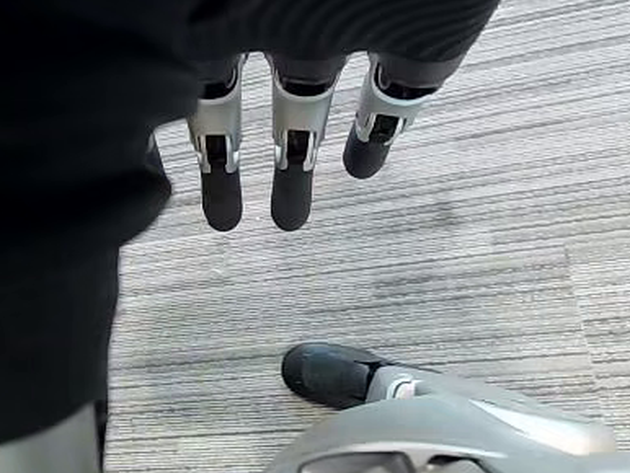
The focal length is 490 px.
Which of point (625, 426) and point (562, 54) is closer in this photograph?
point (625, 426)

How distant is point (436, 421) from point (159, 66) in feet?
0.395

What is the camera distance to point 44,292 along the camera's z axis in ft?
0.157

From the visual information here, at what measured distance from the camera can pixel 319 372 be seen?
512 millimetres

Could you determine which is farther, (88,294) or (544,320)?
(544,320)

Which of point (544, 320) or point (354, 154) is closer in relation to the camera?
point (354, 154)

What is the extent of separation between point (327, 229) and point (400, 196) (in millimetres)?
90

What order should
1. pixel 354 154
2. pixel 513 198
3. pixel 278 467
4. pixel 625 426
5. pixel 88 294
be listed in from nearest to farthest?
pixel 88 294
pixel 278 467
pixel 354 154
pixel 625 426
pixel 513 198

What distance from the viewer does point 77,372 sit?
2.15 inches

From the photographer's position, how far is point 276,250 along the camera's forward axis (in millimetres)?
576

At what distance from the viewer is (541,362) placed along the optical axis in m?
0.500

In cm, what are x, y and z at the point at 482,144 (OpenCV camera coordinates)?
(18.3, -10.3, 56.7)

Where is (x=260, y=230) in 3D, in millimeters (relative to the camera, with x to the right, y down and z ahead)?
(-67, -7, 586)

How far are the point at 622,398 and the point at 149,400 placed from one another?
0.480 metres

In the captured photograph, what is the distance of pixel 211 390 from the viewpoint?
54.7 cm

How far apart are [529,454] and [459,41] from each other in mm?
89

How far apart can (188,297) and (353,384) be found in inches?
8.71

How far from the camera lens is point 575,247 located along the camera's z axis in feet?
1.713

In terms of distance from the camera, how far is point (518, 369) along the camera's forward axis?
0.502 metres

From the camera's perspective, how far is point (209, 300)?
0.573 meters

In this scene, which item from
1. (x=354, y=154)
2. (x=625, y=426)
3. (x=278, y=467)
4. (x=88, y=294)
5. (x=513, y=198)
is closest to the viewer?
(x=88, y=294)

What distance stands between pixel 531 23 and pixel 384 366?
42.4 cm

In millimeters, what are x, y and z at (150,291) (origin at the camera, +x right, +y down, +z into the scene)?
(-203, 67, 588)
